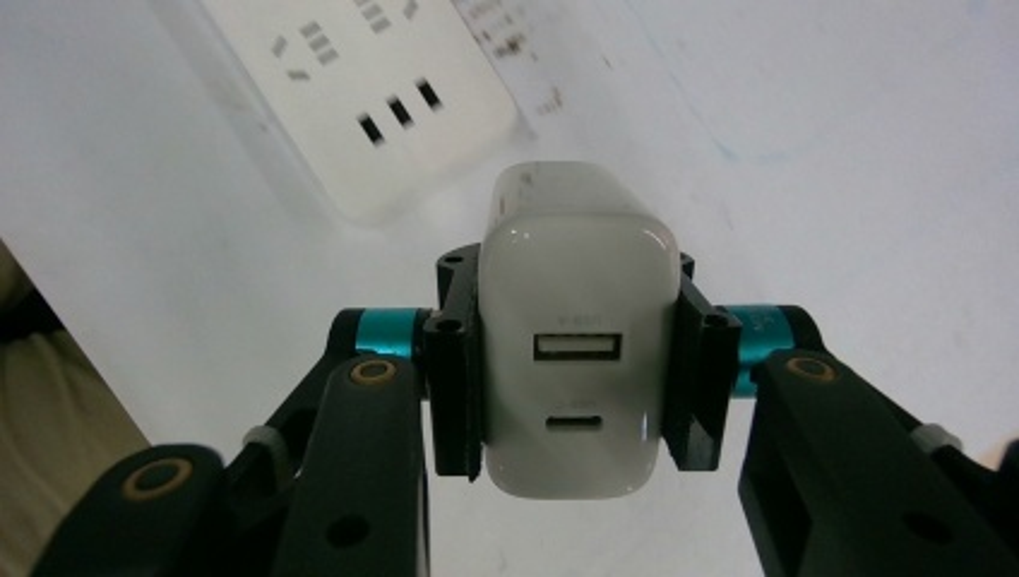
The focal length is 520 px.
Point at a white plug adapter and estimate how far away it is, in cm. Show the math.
Position in the image: (577, 268)
Opposite edges: (484, 330), (669, 330)
Size in the image = 669 − 484 = 185 px
True size ≈ 3.1 cm
Distance = focal length × true size ÷ size in the image = 520 × 3.1 ÷ 185 = 8.7 cm
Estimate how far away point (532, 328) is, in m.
0.088
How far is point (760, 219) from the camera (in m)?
0.264
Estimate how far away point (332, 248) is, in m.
0.242
